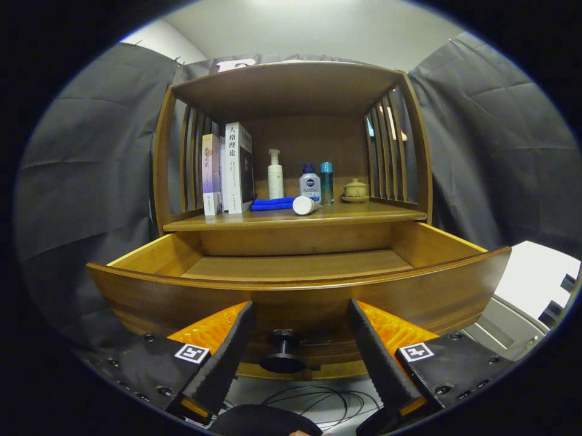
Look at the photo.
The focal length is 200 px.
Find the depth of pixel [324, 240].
46.4cm
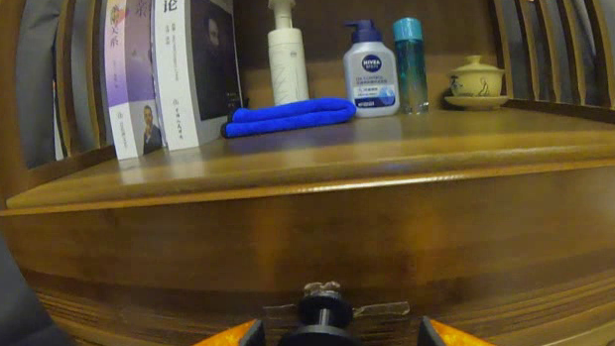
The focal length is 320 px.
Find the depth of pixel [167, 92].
28.9cm
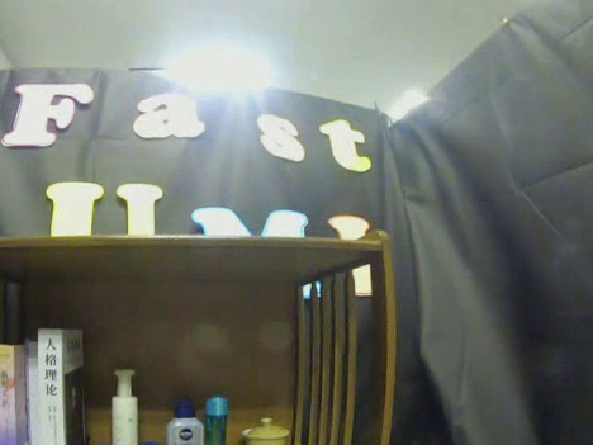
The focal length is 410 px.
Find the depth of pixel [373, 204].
156.0cm
